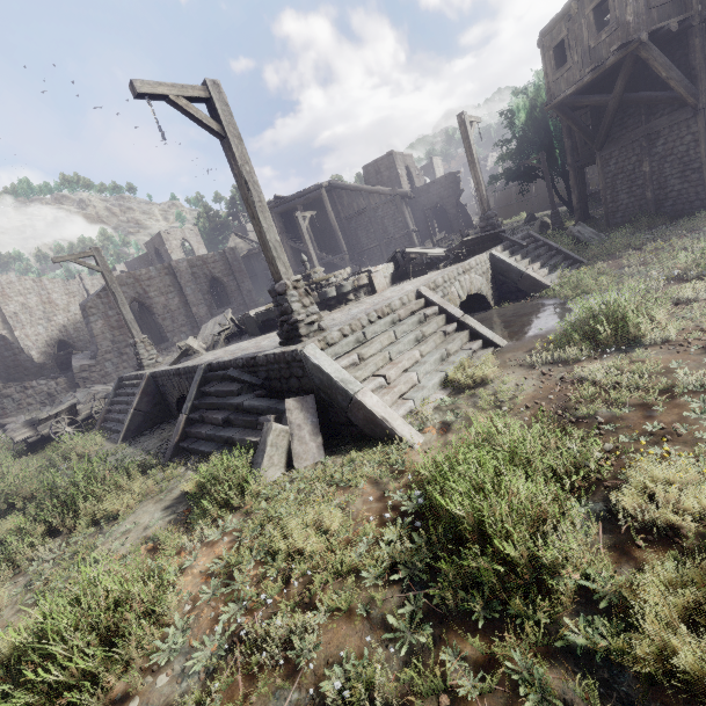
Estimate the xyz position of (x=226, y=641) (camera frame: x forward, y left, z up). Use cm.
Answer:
(318, 107, -245)

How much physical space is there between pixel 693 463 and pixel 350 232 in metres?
30.3

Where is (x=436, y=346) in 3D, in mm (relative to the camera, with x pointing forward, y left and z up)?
(7553, -1704, 148)

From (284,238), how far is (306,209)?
3417 mm

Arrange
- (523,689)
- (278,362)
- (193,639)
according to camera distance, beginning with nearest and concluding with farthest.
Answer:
(523,689) < (193,639) < (278,362)

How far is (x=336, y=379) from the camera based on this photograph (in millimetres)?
5836

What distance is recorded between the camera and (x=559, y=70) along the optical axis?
16.3 metres

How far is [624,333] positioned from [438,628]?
5946 millimetres

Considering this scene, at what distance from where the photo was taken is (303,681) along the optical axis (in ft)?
8.67

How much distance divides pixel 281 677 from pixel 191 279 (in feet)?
106

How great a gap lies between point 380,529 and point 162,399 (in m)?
10.4

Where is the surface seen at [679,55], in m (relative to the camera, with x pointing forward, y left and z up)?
(13.61, -12.11, 11.04)

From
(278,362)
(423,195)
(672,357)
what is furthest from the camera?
(423,195)

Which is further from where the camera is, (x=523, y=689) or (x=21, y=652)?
(x=21, y=652)

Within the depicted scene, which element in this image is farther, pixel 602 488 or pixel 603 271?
pixel 603 271

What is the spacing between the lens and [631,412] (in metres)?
4.32

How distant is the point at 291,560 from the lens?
151 inches

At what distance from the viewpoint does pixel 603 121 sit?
54.0 feet

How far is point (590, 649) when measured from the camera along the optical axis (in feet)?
7.35

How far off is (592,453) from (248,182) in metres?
6.64

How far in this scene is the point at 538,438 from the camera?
4385 millimetres

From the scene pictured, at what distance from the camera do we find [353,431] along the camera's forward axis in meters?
6.08

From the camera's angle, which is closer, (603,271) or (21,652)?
(21,652)
